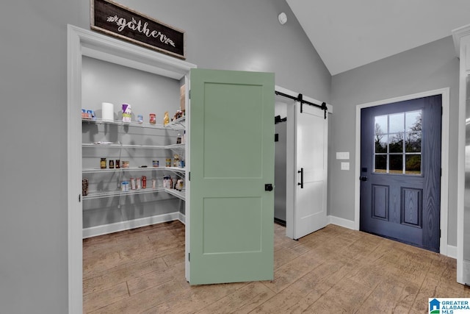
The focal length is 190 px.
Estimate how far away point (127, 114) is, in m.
3.062
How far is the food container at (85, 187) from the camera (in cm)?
282.8
